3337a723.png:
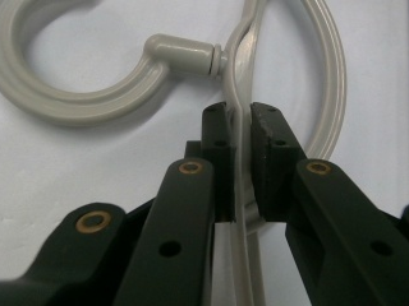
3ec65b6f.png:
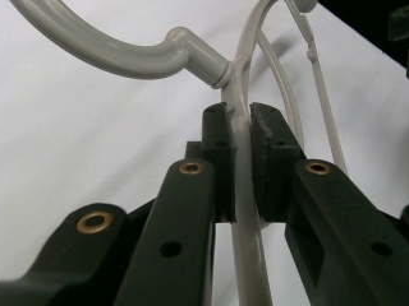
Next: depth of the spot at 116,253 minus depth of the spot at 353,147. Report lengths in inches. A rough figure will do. about -8 inches
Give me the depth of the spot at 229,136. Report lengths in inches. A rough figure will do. about 4 inches
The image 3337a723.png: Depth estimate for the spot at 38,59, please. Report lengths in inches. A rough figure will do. about 4 inches
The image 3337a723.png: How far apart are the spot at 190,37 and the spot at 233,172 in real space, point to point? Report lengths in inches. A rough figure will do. about 3 inches
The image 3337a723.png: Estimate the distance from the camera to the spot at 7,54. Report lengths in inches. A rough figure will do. about 4 inches
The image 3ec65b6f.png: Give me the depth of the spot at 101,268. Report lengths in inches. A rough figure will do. about 2 inches
